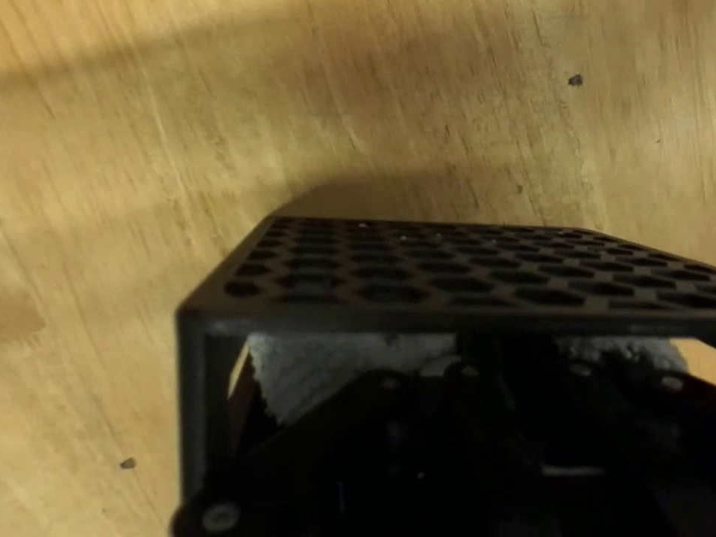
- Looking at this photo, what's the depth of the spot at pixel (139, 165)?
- 21.3 cm
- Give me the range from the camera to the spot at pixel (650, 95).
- 21.7 cm
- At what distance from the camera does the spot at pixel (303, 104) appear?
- 21.1 cm
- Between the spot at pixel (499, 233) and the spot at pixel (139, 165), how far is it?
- 13.7 cm
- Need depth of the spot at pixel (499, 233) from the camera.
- 19.8 cm
